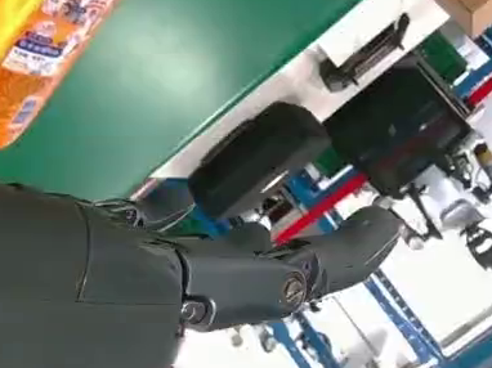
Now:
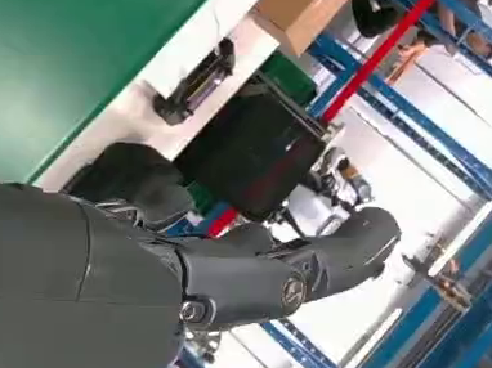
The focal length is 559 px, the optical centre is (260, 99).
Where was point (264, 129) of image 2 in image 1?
[405, 103]
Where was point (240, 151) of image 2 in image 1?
[378, 121]
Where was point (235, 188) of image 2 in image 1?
[367, 159]
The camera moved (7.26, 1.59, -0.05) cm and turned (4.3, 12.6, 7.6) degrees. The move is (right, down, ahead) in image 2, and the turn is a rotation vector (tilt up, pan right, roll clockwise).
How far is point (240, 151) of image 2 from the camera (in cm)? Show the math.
Same point in image 1: (378, 121)
Lens distortion: small
Corrected for the turn = (378, 121) rotated by (-4.3, -12.6, -7.6) degrees = (259, 155)
Shift in x = 259 - 240 = 19 px
Pixels from centre = 259 - 260 = -1 px
Depth = (focal length * move right - pixels from centre * move ahead) / shift = (559 * 7.26 - (-1) * (-0.05)) / 19 = (4058.34 - 0.05) / 19 = 4058.29 / 19 = 213.6 cm
